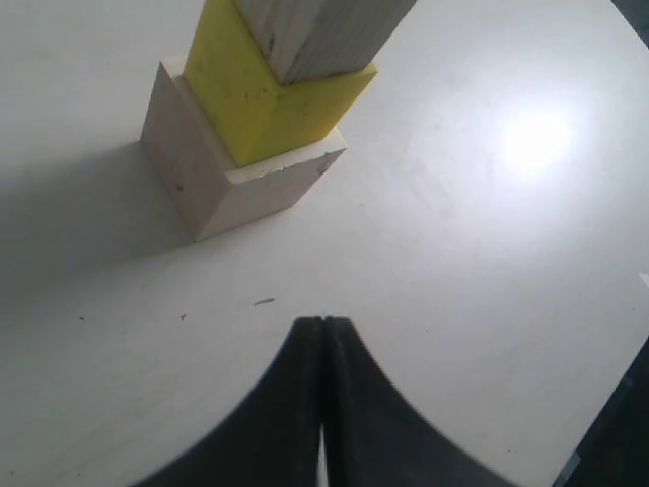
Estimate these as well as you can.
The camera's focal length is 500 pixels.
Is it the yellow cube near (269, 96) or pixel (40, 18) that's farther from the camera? pixel (40, 18)
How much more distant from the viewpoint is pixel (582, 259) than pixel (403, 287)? roughly 10.9 centimetres
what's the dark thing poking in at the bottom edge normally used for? gripping and picking things up
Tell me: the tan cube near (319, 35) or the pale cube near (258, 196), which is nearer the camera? the tan cube
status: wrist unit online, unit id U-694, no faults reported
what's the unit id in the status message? it's U-694
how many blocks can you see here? there are three blocks in view.
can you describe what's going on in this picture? a stack of blocks stands on a pale tabletop, with a yellow one sandwiched between two plainer ones. a dark gripper pokes in from the bottom edge, and a bright light reflects off the table on the right. the surface has a few small dark marks on it.
